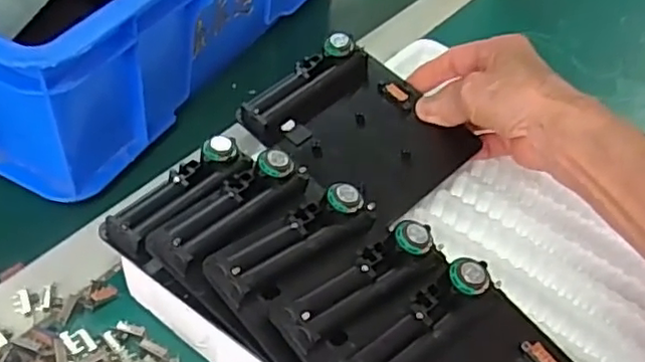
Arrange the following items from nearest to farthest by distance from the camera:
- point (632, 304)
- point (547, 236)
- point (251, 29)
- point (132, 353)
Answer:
point (132, 353) → point (632, 304) → point (547, 236) → point (251, 29)

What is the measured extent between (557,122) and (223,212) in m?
0.18

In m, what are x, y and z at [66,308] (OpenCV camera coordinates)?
(-0.148, 0.074, 0.351)

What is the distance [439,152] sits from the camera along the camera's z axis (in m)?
0.42

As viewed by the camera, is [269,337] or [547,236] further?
[547,236]

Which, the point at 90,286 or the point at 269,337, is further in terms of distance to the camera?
the point at 90,286

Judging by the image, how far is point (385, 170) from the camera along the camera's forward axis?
16.32 inches

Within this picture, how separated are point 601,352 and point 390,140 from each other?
185 millimetres

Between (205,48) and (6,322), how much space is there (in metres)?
0.26

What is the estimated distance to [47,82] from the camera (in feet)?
1.15

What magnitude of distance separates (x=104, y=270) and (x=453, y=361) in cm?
21.6

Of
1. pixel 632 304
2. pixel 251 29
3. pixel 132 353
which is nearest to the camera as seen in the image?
pixel 132 353

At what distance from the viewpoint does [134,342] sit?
1.114 feet

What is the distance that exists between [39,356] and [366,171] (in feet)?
0.74

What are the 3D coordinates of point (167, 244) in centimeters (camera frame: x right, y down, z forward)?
(-7.9, 3.3, 31.5)

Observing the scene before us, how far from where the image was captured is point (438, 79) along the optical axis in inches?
17.79

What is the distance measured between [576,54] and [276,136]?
1.154ft

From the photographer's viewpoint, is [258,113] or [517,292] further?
[258,113]

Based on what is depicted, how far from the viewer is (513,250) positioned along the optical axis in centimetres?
40.1

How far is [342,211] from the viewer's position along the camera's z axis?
0.34 m

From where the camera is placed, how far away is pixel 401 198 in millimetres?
406

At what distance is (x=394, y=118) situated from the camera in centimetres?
44.0

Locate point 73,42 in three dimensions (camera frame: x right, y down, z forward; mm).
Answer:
(-138, -75, 355)
